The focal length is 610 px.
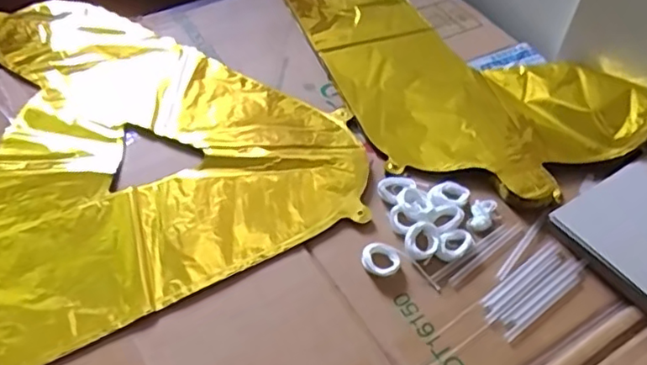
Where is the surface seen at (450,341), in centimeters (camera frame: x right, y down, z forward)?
(8.4, 10.5, 39.8)

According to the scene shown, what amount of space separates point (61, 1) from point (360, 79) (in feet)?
1.038

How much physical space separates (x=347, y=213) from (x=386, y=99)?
0.452 ft

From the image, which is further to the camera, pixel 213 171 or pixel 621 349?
pixel 213 171

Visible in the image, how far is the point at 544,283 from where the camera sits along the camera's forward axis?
0.434m

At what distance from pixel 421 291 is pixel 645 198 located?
0.206 meters

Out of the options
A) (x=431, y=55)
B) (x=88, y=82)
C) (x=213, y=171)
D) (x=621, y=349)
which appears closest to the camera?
(x=621, y=349)

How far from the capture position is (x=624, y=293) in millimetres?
431

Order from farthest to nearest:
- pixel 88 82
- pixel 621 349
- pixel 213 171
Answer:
pixel 88 82
pixel 213 171
pixel 621 349

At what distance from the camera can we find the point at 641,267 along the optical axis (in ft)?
1.452

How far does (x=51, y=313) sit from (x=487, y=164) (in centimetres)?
34.1

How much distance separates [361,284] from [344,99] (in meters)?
0.190

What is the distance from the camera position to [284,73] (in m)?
0.568

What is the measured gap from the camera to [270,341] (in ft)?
1.287

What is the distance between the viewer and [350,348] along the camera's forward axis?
0.392m

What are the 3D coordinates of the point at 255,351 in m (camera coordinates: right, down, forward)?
(-0.043, 0.108, 0.388)

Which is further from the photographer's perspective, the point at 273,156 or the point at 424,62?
the point at 424,62

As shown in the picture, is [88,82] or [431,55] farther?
[431,55]

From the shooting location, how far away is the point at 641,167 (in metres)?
0.498

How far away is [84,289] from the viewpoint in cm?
40.6

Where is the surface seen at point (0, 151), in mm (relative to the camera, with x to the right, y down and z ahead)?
(-256, -24, 480)

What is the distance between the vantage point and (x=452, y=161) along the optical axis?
1.622 feet

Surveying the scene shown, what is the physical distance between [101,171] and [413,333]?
0.265 meters
